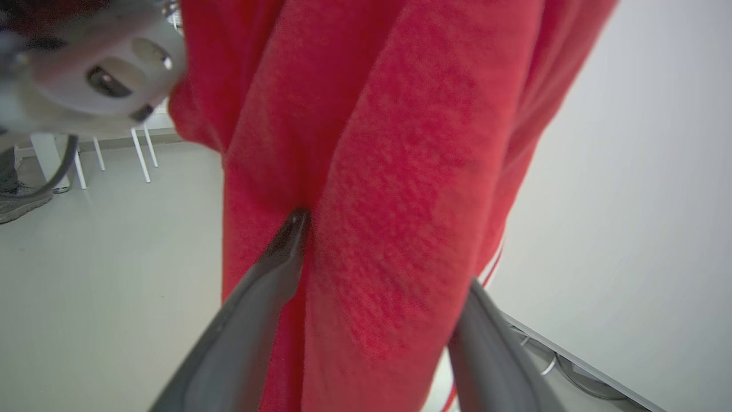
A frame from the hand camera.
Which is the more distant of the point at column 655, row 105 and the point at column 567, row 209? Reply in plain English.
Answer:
Between the point at column 655, row 105 and the point at column 567, row 209, the greater distance from the camera belongs to the point at column 567, row 209.
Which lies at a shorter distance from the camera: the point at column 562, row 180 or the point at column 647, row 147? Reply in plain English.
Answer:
Depth-wise, of the point at column 562, row 180 and the point at column 647, row 147, the nearer is the point at column 647, row 147.
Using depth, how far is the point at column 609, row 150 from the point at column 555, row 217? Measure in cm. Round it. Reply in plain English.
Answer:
From the point at column 609, row 150 to the point at column 555, row 217 it is 16 cm.
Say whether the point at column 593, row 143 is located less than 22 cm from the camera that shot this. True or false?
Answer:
False.
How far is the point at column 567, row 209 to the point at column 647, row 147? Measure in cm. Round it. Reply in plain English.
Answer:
Measured in 3D, the distance from the point at column 567, row 209 to the point at column 647, row 147 is 17 cm.
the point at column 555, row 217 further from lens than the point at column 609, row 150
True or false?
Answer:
True.
